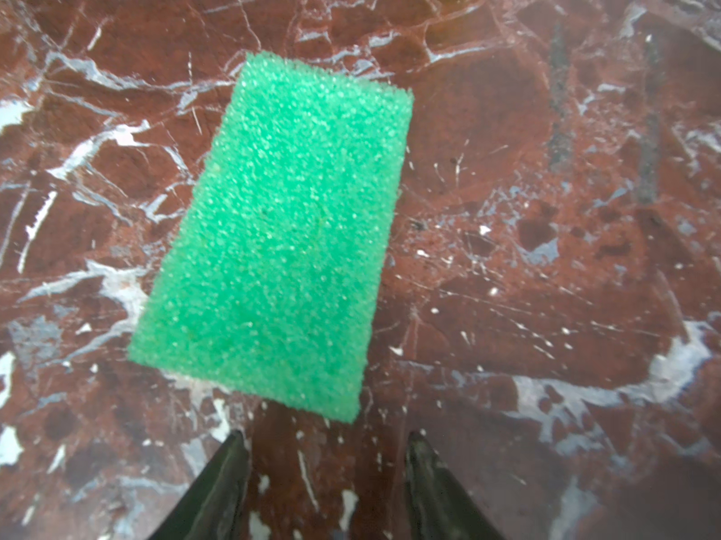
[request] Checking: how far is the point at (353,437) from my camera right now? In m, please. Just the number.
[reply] 0.103
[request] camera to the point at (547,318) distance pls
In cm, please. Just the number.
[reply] 12.9
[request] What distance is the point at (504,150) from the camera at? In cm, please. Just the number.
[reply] 15.1
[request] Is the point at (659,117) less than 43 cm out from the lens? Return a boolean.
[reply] true
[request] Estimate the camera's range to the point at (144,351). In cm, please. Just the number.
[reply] 9.7
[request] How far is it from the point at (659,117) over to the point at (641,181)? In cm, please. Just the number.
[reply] 4.2
